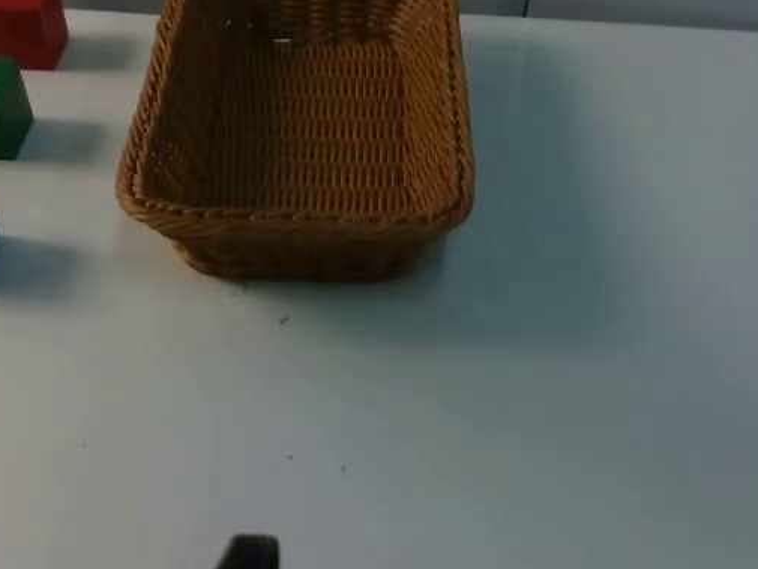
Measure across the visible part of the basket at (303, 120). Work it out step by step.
Physical span: about 19.7 cm
Edge pixels: (129, 126), (470, 126)
Span in pixels = 470 - 129 = 341 px
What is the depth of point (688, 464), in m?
0.459
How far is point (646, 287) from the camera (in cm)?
54.0
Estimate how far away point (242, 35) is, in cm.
69.8
